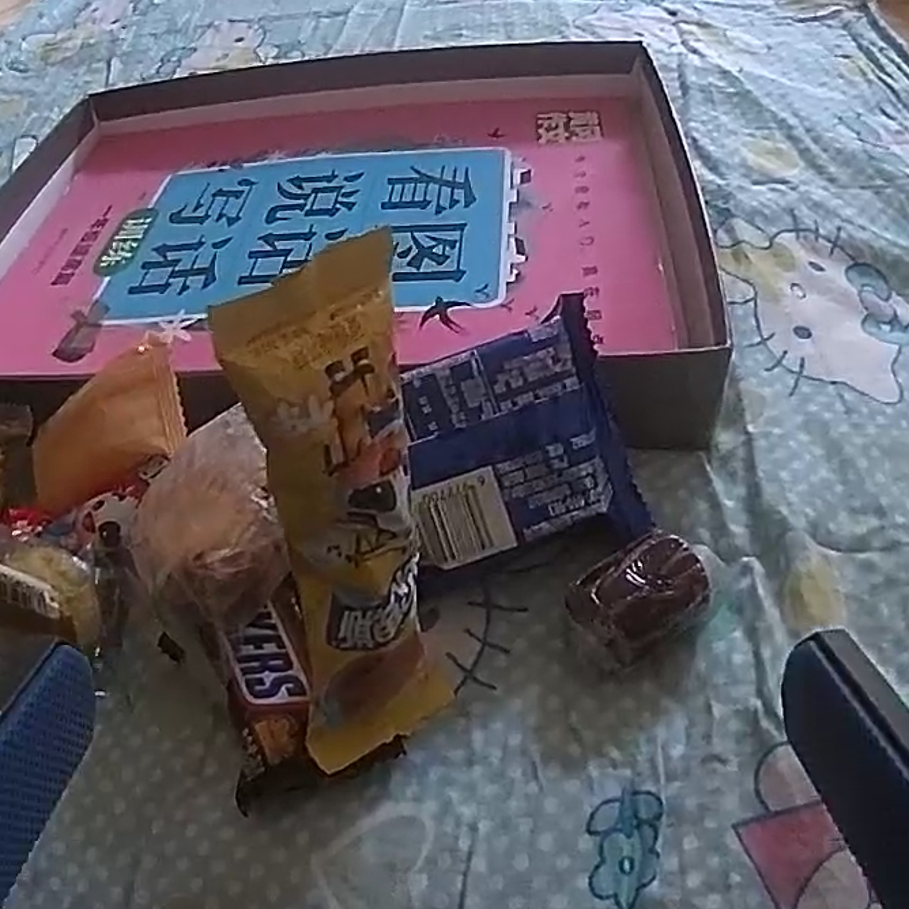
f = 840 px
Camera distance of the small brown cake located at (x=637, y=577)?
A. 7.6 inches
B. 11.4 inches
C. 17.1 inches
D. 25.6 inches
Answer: A.
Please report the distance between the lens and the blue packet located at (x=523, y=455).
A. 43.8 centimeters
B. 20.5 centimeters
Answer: B.
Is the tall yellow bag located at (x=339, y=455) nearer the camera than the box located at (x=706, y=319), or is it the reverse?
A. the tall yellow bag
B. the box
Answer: A.
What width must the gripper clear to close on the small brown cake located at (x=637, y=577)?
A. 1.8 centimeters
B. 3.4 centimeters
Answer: B.
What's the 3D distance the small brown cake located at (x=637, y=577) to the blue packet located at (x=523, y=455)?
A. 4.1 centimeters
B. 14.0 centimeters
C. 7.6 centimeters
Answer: A.
